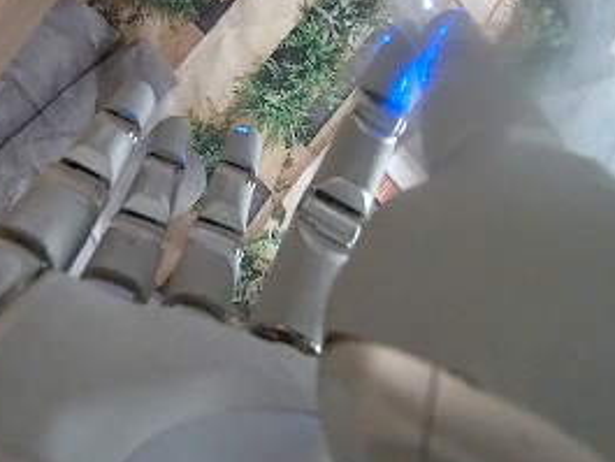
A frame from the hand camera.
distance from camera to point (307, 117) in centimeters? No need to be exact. approx. 68 centimetres
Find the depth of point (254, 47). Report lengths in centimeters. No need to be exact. approx. 63 centimetres
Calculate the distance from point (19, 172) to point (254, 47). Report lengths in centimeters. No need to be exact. approx. 32 centimetres
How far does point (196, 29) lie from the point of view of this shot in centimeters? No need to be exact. approx. 59 centimetres
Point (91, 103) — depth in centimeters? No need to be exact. approx. 59 centimetres
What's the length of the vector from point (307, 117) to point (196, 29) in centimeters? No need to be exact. approx. 18 centimetres
